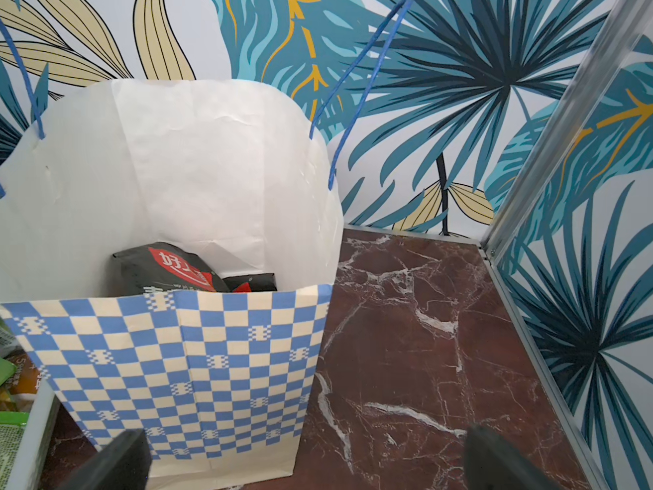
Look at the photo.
- left or right to line up w/ the red logo @ x=174, y=264?
- Left
- Compute the lateral displacement of the bag @ x=191, y=164 from the center of the fingertips.
- 13.7 cm to the left
- Given the gripper's current pointing direction, how far ahead of the fingertips is the bag @ x=191, y=164?
- About 33.5 cm
- With 70 cm more along my pointing direction, would I still be short of the red logo @ x=174, y=264? Yes or no?
- No
